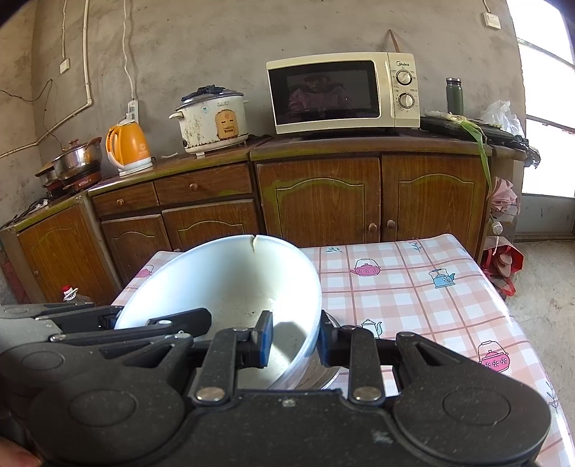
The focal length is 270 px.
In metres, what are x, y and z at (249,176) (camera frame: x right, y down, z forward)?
(-0.111, -0.218, 0.744)

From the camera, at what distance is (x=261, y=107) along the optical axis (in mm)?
1028

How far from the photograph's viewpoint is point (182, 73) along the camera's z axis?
97.7 centimetres

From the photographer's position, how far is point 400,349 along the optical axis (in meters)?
0.075

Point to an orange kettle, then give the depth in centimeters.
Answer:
(127, 147), 85.0 centimeters

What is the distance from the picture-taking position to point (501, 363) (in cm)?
27.3

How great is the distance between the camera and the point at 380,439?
0.041m

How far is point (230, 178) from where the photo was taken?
2.464ft

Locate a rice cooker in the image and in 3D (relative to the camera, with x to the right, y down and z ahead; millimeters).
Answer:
(212, 120), at (-255, -438, 793)

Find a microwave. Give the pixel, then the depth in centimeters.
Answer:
(341, 91), 64.0 centimeters

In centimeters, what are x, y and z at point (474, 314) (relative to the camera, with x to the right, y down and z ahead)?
(31.8, 10.7, 37.0)

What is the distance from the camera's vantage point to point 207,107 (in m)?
0.768

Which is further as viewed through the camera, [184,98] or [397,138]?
[184,98]

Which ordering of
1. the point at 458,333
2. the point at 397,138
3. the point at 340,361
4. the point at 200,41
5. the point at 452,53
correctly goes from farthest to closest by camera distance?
the point at 200,41, the point at 452,53, the point at 397,138, the point at 458,333, the point at 340,361

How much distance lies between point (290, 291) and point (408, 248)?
528mm

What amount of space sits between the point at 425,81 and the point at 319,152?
2.286ft

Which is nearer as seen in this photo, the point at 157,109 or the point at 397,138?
the point at 397,138

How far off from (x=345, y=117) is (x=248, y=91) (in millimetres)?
561

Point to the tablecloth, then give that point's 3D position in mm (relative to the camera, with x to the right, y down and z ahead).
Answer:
(413, 287), at (238, 68, 469)

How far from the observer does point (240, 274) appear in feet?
0.517

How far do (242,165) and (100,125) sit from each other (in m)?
1.138
